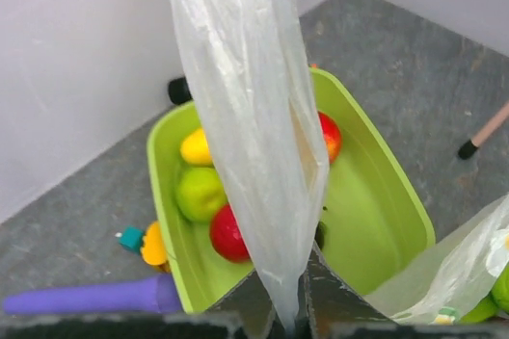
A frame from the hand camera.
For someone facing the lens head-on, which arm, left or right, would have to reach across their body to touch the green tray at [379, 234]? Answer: Right
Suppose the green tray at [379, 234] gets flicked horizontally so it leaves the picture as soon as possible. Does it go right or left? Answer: Right
